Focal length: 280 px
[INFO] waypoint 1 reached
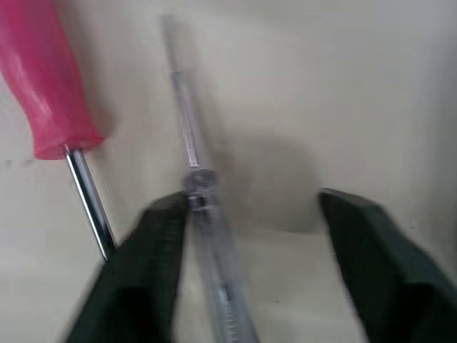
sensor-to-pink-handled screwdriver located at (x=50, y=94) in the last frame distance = 9.1 cm
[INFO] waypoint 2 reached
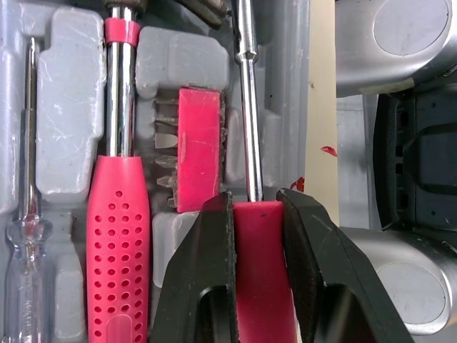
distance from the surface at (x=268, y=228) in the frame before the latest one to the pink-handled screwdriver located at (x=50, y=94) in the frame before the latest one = 8.7 cm
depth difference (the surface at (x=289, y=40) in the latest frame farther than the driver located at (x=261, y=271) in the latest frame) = 2.8 cm
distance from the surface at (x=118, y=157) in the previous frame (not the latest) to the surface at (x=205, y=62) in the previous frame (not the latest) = 4.9 cm
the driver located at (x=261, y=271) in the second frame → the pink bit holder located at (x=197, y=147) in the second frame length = 4.8 cm
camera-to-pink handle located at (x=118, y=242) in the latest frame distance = 9.6 cm
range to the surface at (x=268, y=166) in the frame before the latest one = 10.4 cm
